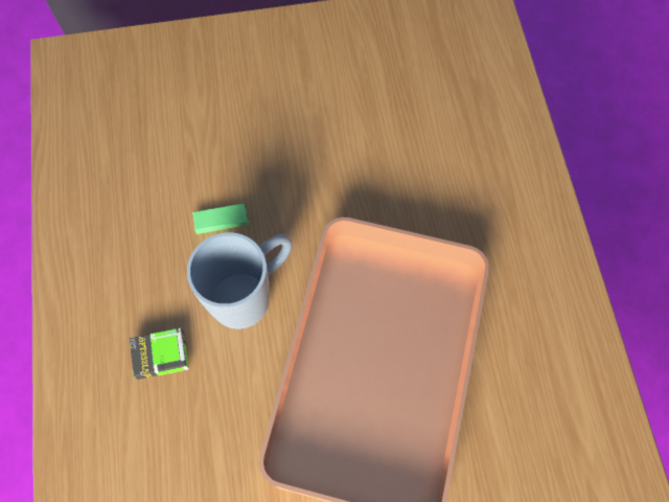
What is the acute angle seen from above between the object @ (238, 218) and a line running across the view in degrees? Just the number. 11
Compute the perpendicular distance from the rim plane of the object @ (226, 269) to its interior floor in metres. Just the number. 0.096
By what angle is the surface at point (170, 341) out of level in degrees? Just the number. 0
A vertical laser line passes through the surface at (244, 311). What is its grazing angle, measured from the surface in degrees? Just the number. 2
